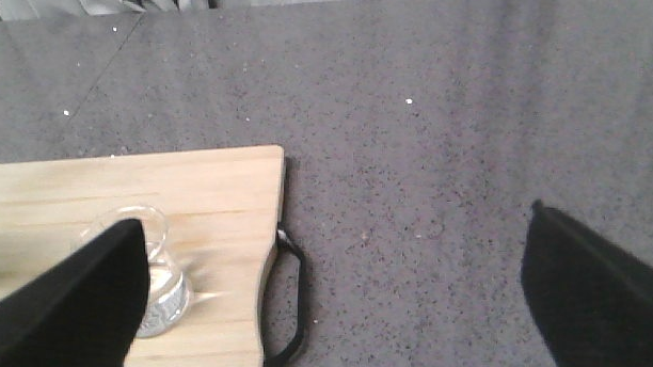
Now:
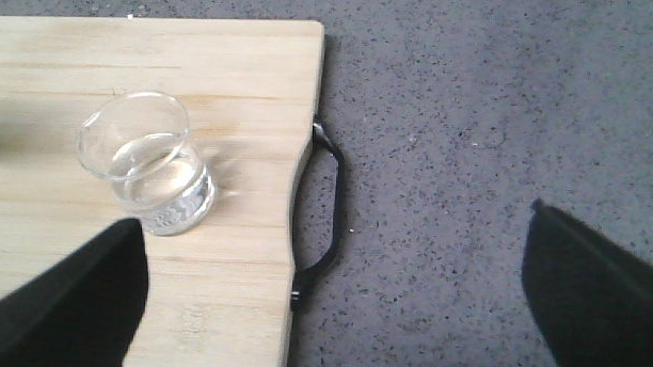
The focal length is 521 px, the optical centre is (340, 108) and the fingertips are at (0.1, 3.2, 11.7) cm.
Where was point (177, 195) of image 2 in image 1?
[157, 299]
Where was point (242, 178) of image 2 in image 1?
[214, 281]
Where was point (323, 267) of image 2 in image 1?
[290, 354]
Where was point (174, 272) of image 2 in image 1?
out of view
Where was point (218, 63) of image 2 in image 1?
[191, 186]
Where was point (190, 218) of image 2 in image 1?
[168, 320]
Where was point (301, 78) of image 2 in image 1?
[265, 192]
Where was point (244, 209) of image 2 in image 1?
[216, 308]
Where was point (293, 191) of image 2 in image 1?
[261, 288]
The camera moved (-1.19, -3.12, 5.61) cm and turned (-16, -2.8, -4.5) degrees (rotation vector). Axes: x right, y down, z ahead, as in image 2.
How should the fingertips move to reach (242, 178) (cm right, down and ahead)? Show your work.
In image 1: (214, 281)
Lens distortion: small
With the camera's turn undone = (214, 281) rotated by (16, 2.8, 4.5) degrees = (239, 120)
Parallax in y = 120 - 178 = -58 px
Pixels from centre = 120 - 108 = 12 px
Depth = (focal length * move down - pixels from centre * move ahead) / parallax = (521 * (-3.12) - 12 * 5.61) / (-58) = (-1625.52 - 67.32) / (-58) = -1692.84 / (-58) = 29.2 cm
Right of the camera = (x - centre x) * depth / focal length = (242 - 340) * 29.2 / 521 = -5.5 cm
Down from the camera = (y - centre y) * depth / focal length = (178 - 108) * 29.2 / 521 = 3.9 cm
From the fingertips = (right, down, depth) - fingertips = (-5.5, 3.9, 29.2) - (0.1, 3.2, 11.7) = (-5.6, 0.7, 17.5) cm
Between the fingers? no
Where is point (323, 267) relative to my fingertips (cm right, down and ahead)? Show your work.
In image 1: (290, 354)
Lens distortion: small
With the camera's turn undone = (290, 354) rotated by (16, 2.8, 4.5) degrees = (307, 189)
Parallax in y = 189 - 267 = -78 px
Pixels from centre = 189 - 108 = 81 px
Depth = (focal length * move down - pixels from centre * move ahead) / parallax = (521 * (-3.12) - 81 * 5.61) / (-78) = (-1625.52 - 454.41) / (-78) = -2079.93 / (-78) = 26.7 cm
Right of the camera = (x - centre x) * depth / focal length = (323 - 340) * 26.7 / 521 = -0.9 cm
Down from the camera = (y - centre y) * depth / focal length = (267 - 108) * 26.7 / 521 = 8.1 cm
From the fingertips = (right, down, depth) - fingertips = (-0.9, 8.1, 26.7) - (0.1, 3.2, 11.7) = (-1.0, 4.9, 15.0) cm
Between the fingers? no
